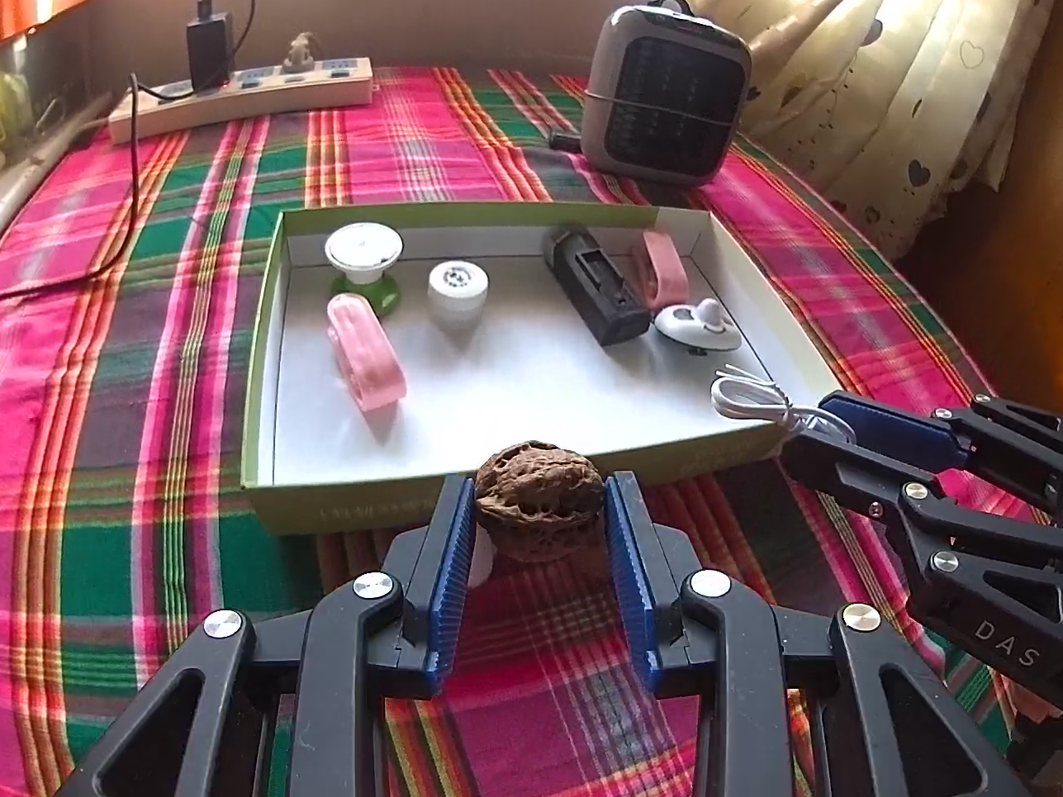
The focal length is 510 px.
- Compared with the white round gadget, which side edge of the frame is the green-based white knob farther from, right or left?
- Right
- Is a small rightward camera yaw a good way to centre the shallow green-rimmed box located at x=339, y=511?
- No
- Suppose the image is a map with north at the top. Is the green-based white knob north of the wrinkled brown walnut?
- Yes
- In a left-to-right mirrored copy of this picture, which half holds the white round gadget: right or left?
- Left
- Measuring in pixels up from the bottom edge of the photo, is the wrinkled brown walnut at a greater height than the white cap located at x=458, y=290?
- No
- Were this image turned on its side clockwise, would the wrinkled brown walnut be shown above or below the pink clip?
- Below
